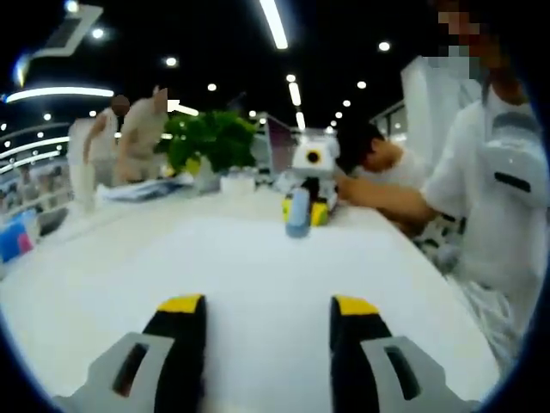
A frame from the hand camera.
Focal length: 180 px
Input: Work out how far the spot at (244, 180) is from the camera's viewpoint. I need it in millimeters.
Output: 501
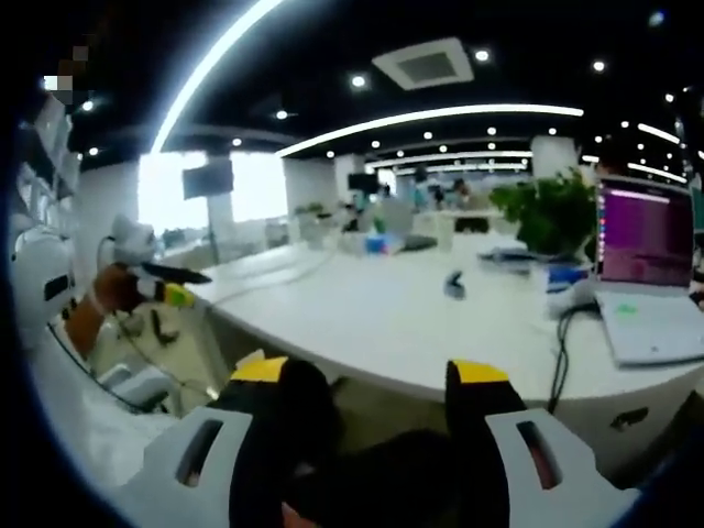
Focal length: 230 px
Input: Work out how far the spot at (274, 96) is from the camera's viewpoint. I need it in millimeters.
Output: 2841
